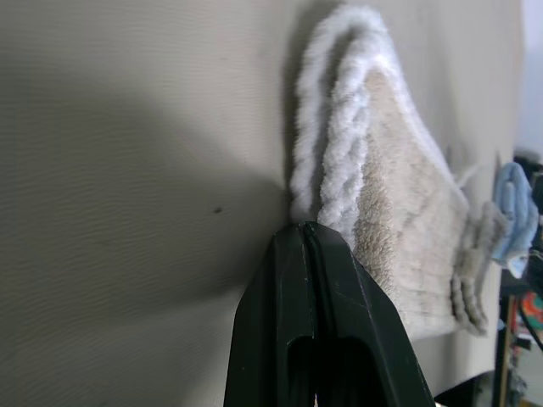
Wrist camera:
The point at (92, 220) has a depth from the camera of 0.060 m.
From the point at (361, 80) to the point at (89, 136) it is 0.069 m.
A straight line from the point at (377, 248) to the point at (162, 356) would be 0.069 m long.
